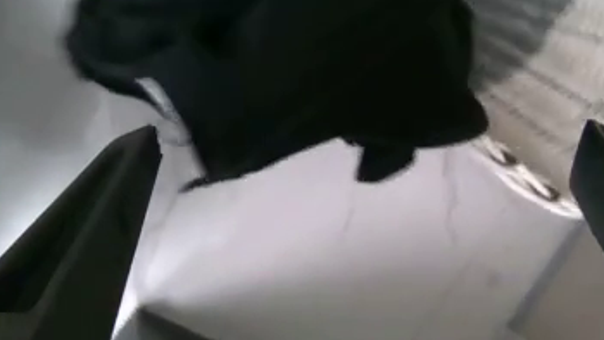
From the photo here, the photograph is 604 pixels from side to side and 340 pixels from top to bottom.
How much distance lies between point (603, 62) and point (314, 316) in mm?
553

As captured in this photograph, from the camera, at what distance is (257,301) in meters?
0.766

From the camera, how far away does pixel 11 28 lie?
1.877ft

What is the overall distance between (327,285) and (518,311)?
368 millimetres

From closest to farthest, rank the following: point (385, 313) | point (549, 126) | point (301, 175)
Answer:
point (549, 126) < point (301, 175) < point (385, 313)

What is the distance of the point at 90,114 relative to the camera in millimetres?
623

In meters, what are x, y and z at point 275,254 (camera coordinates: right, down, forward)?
(-0.036, 0.113, 0.754)

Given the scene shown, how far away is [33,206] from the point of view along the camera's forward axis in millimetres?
633

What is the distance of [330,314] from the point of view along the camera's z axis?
815mm

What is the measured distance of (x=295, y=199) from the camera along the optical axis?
2.434ft

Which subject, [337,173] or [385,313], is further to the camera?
[385,313]

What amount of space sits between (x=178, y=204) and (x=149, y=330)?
156 mm

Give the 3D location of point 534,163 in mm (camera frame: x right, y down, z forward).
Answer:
(140, -4, 331)

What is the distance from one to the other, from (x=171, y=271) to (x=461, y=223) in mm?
435

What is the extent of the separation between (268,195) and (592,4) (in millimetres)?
449

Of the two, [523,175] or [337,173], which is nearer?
[523,175]

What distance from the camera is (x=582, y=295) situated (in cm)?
87.3

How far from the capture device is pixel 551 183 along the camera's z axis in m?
0.305

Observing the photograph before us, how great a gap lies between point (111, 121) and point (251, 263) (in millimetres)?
256

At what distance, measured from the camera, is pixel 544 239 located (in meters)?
0.927

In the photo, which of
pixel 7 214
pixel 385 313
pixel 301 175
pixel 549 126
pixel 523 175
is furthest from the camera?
pixel 385 313

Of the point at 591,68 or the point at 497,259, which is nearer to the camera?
the point at 591,68

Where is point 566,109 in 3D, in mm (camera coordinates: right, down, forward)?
(180, -41, 371)
